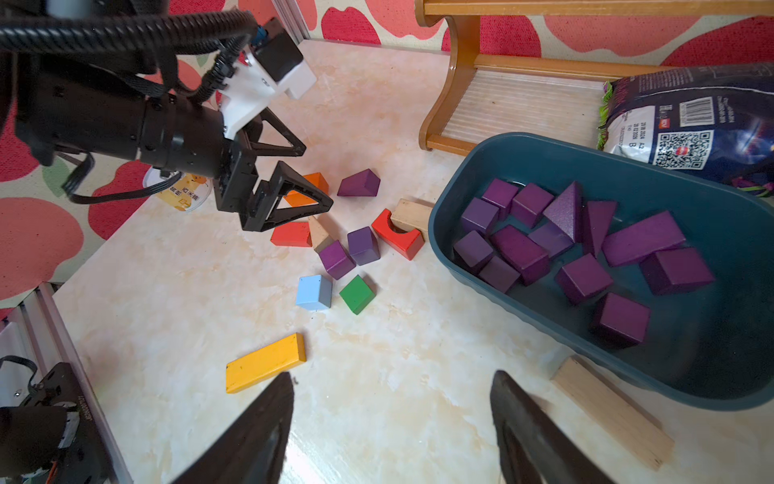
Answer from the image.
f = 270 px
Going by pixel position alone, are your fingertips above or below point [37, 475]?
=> above
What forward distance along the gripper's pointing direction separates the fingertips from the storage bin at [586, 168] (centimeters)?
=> 20.5 cm
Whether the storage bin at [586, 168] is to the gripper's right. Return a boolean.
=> true
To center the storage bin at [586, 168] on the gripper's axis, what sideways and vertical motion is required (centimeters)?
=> right by 19.3 cm, then up by 2.1 cm
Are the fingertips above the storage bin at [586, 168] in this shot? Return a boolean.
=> false
